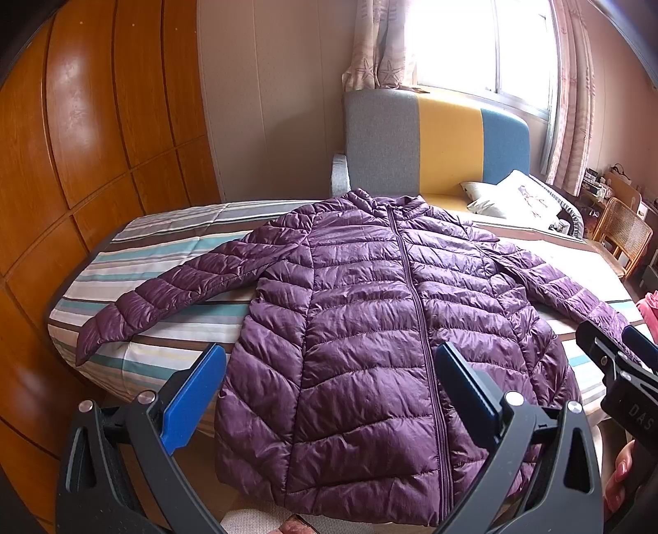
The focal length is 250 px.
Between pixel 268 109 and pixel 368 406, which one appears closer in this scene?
pixel 368 406

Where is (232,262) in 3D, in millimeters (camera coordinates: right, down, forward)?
(-163, -19, 407)

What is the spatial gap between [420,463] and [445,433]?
37 millimetres

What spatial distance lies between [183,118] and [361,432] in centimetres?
160.0

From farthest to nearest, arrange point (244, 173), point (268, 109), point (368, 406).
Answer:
point (244, 173)
point (268, 109)
point (368, 406)

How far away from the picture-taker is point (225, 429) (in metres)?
0.200

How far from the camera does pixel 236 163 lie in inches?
58.54

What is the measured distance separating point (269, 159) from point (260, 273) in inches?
51.72

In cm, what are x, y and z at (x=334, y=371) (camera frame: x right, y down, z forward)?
(0.6, 9.5, 23.4)

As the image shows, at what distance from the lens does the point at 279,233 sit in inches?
17.68

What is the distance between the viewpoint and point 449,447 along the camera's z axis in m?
0.163

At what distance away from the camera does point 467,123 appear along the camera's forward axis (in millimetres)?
961

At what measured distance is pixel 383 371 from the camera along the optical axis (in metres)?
0.229

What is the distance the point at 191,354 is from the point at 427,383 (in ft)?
0.972

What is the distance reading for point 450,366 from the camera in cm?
9.1

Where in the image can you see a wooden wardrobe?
(82, 144)

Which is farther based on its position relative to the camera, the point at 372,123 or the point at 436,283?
the point at 372,123

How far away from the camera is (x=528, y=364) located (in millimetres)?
218
